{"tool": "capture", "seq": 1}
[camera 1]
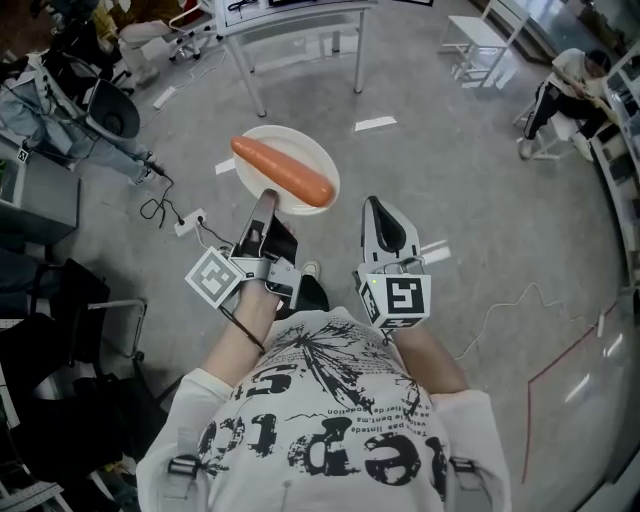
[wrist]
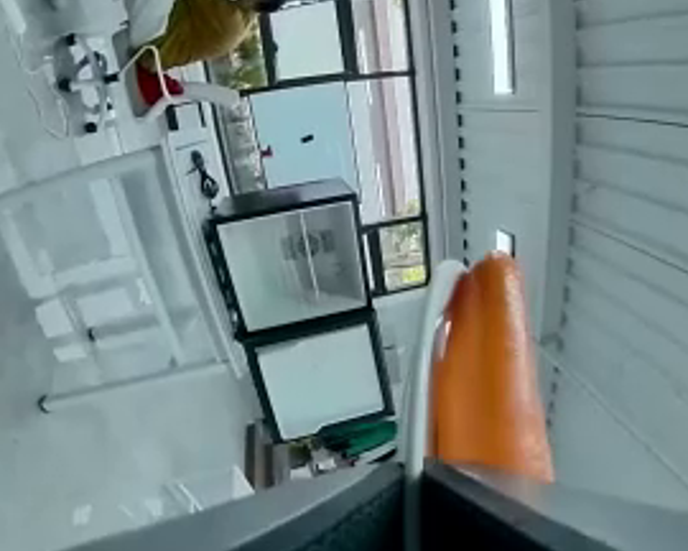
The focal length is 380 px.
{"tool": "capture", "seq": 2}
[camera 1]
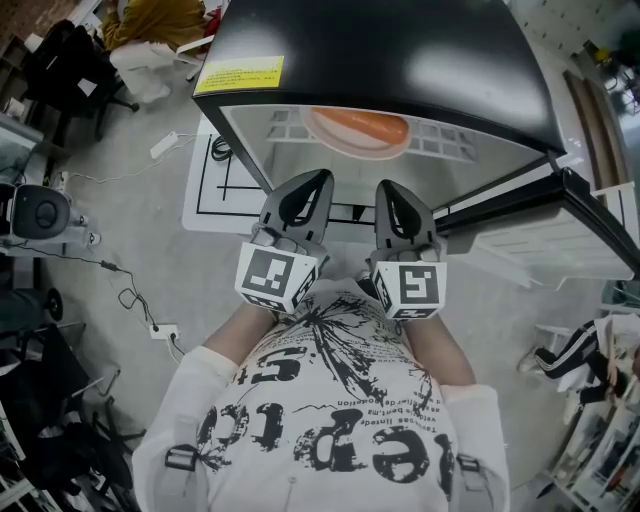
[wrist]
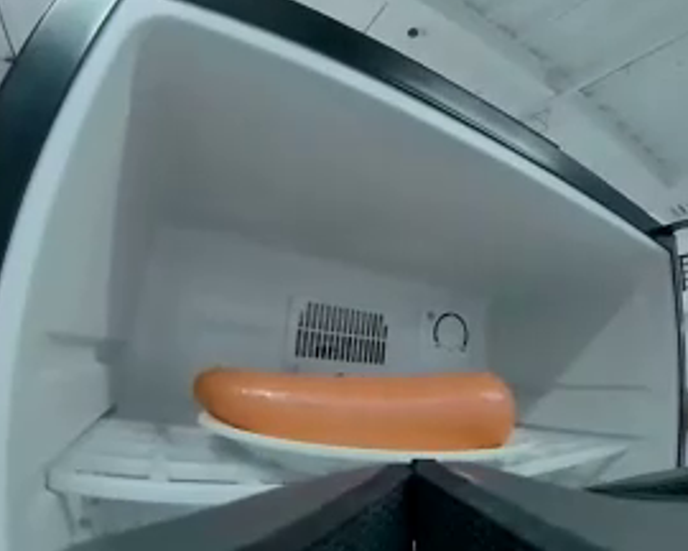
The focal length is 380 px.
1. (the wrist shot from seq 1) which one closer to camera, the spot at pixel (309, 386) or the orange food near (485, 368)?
orange food near (485, 368)
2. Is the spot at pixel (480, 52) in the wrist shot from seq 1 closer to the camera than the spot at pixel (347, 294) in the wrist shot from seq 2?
no
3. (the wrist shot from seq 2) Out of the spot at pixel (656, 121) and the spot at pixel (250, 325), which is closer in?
spot at pixel (250, 325)
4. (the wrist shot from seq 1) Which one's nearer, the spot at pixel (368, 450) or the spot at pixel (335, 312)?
spot at pixel (335, 312)
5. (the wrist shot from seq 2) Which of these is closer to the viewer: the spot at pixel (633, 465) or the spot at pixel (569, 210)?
spot at pixel (569, 210)
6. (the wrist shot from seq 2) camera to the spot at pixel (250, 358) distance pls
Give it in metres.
0.30
